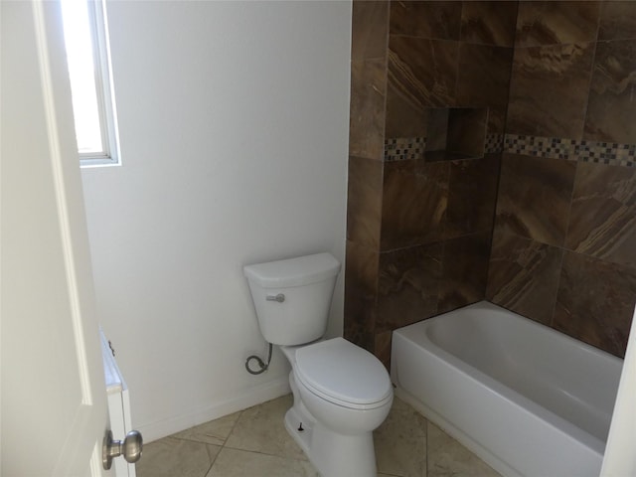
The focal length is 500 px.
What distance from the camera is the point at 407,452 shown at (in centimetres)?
220

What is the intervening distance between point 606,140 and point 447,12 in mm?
909

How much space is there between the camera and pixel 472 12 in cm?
234

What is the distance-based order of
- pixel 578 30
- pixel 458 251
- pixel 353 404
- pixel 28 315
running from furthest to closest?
pixel 458 251 → pixel 578 30 → pixel 353 404 → pixel 28 315

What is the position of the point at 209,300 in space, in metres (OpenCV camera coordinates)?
(-0.49, 0.28, 2.24)

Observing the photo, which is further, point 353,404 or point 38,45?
point 353,404

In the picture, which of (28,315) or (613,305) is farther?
(613,305)

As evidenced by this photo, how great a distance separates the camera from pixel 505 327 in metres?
2.71

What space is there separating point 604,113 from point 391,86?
941 mm

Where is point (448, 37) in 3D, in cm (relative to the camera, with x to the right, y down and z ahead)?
(60, -93, 229)

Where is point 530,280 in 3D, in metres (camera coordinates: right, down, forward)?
(1.12, 0.22, 2.63)

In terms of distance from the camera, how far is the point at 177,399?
2.29 meters

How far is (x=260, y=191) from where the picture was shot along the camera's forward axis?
225 centimetres

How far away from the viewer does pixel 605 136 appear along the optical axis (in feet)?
7.20

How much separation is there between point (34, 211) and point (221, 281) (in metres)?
1.68

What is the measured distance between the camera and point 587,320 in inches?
94.0

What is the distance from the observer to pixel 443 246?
262 cm

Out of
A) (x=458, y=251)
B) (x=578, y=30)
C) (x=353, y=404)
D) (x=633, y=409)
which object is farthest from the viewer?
(x=458, y=251)

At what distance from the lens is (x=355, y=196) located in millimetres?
2473

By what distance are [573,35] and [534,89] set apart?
0.30 meters

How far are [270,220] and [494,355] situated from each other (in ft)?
4.67

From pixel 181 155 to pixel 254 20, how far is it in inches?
24.9

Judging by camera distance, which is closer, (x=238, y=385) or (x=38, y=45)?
(x=38, y=45)
